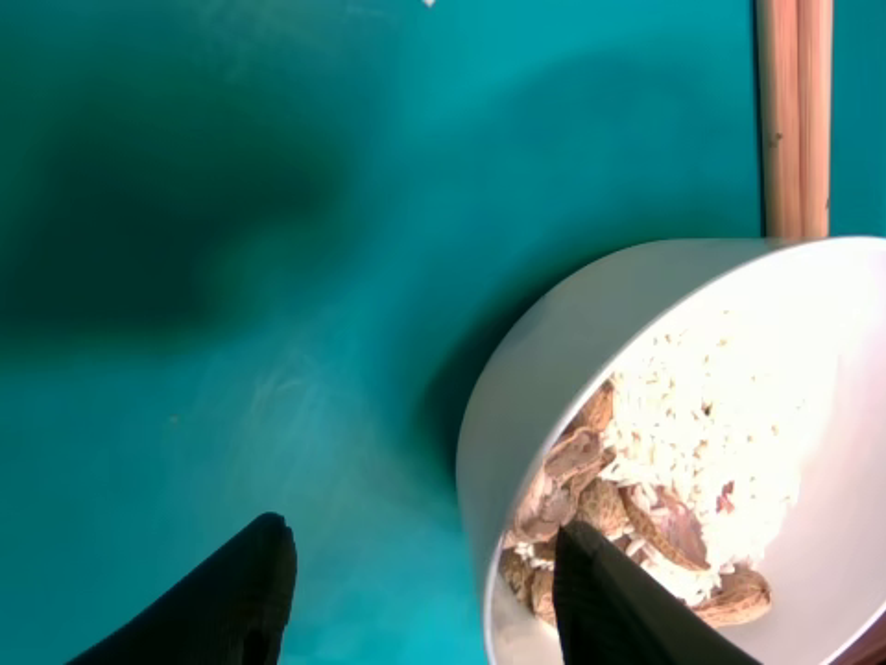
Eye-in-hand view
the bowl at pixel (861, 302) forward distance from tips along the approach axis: 5 centimeters
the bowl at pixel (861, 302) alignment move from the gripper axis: right: 10 centimeters / up: 2 centimeters
